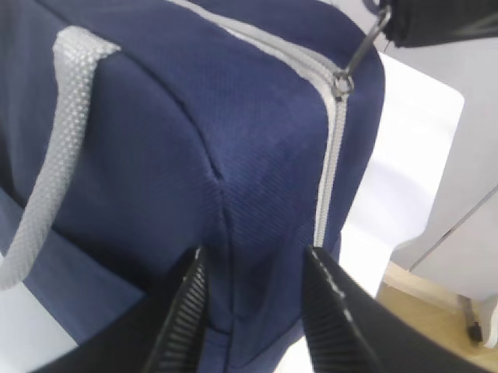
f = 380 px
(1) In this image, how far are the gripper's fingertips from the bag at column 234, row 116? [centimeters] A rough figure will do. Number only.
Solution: 5
